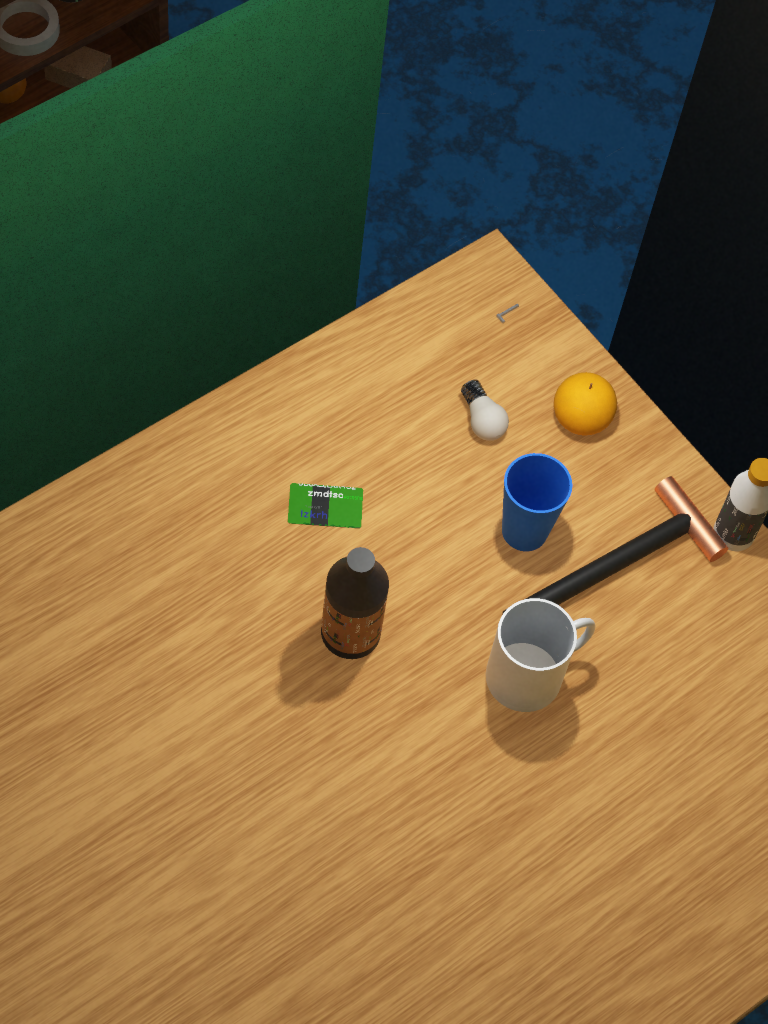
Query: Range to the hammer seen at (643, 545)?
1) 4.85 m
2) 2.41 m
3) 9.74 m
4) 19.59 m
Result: 2
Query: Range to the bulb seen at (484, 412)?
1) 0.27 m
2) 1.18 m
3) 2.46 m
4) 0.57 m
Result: 3
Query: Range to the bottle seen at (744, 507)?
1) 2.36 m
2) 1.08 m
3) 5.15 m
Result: 1
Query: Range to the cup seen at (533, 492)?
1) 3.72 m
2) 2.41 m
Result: 2
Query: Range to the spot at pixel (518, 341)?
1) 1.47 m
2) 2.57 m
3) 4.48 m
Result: 2
